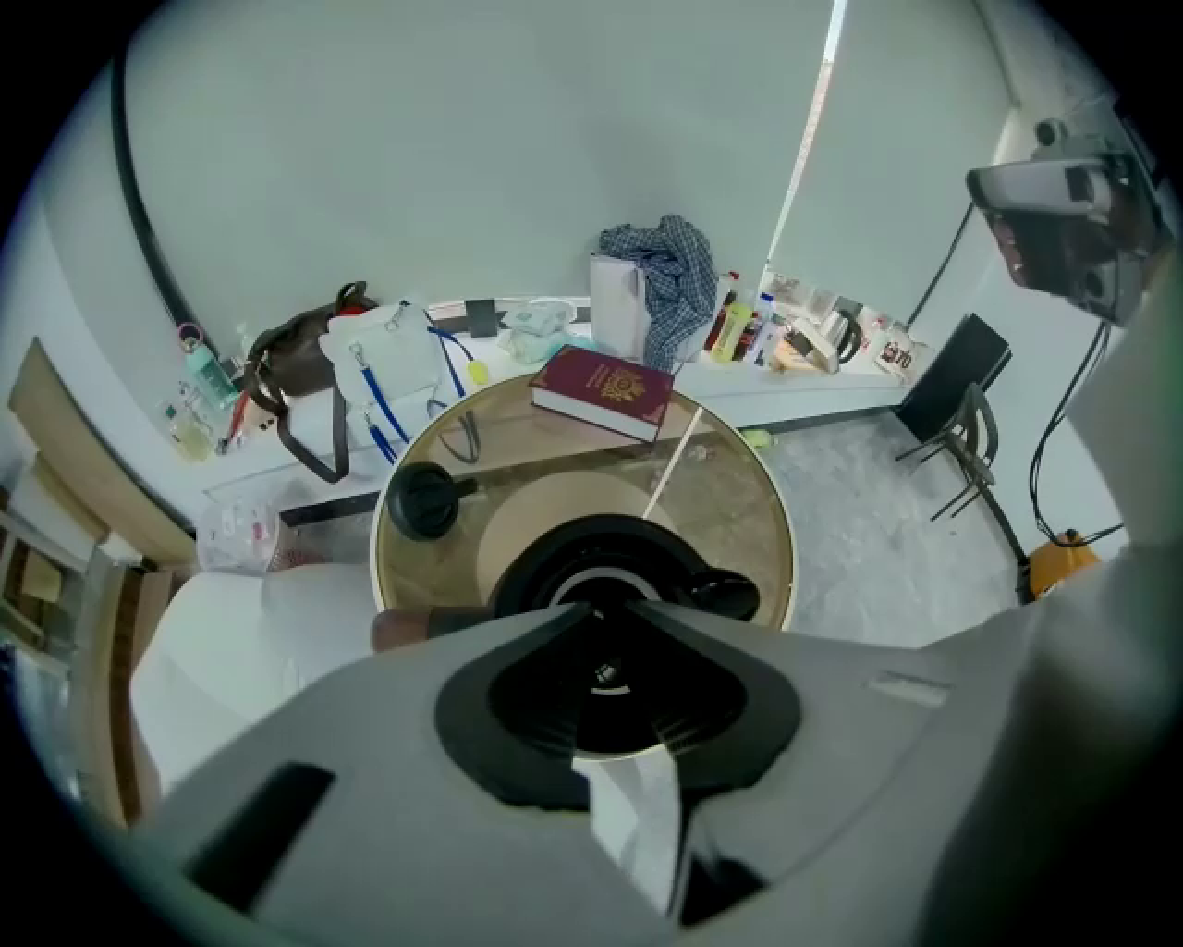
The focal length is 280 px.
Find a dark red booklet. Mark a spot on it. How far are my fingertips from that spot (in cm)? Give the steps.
Where the fingertips would meet: at (615, 597), depth ≈ 11.0 cm
Dark red booklet: at (601, 391), depth ≈ 45.6 cm
Forward = object depth - fingertip depth = 45.6 - 11.0 = 34.6 cm
Right of the fingertips ≈ 0.0 cm
Down from the fingertips ≈ -18.4 cm
Total distance = √(forward² + right² + down²) = √(34.6² + 0.0² + (-18.4)²) = 39.2 cm
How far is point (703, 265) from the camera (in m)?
0.494
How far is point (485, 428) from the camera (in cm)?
47.5
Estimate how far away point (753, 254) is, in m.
0.650
